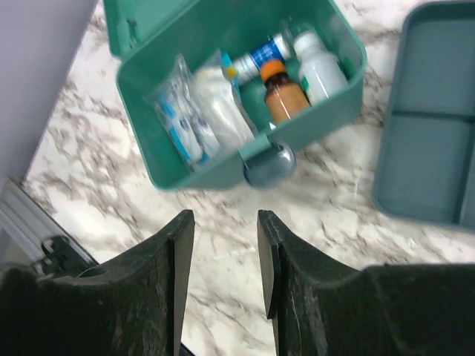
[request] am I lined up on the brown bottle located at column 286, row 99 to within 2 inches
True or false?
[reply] False.
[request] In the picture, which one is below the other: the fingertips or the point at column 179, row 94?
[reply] The fingertips.
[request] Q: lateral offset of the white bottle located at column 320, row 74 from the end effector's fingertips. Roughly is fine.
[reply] 4 inches right.
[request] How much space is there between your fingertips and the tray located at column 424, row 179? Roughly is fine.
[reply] 10 inches.
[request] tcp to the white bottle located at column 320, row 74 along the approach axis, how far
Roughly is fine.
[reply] 8 inches.
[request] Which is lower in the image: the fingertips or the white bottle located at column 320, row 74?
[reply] The fingertips.
